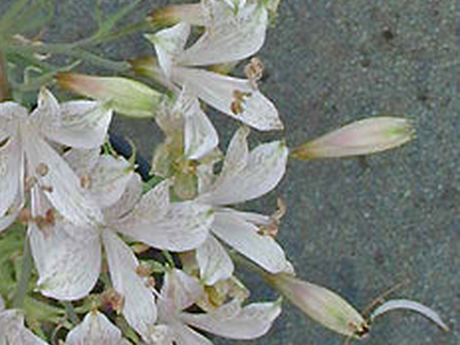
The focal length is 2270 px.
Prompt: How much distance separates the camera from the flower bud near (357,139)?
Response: 32.0 in.

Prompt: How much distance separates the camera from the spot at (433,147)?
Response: 47.4 in.

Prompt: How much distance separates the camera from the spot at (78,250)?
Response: 28.9 in.

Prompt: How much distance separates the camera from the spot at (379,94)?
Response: 47.8 in.

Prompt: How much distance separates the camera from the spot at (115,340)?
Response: 29.7 in.

